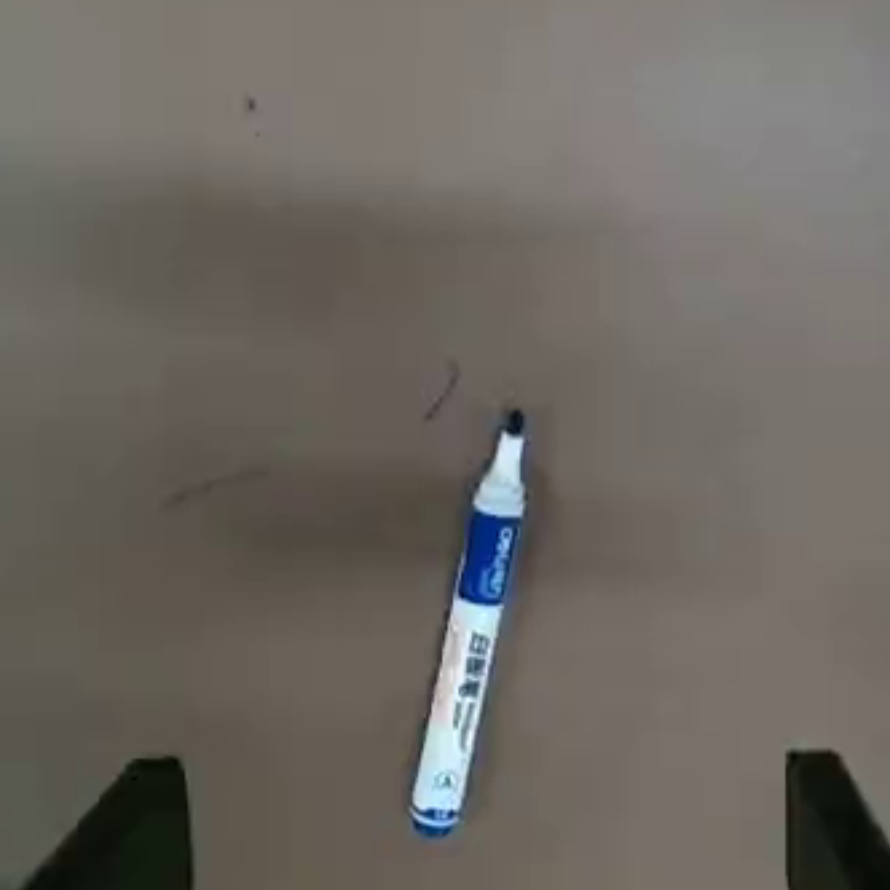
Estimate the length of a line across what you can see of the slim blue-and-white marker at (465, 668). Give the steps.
Physical size ≈ 13.6 cm
Opposite edges: (430, 836), (519, 411)
Size in pixels = √((519 − 430)² + (836 − 411)²) = 434 px
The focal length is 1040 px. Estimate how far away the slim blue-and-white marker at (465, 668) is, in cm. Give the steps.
Distance from the camera = focal length × physical size ÷ size in pixels = 1040 × 13.6 ÷ 434 = 32.6 cm
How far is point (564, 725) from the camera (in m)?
0.327
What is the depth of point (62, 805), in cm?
33.4
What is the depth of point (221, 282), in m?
0.301
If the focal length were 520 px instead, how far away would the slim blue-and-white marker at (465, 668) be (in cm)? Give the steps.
Distance from the camera = focal length × physical size ÷ size in pixels = 520 × 13.6 ÷ 434 = 16.3 cm
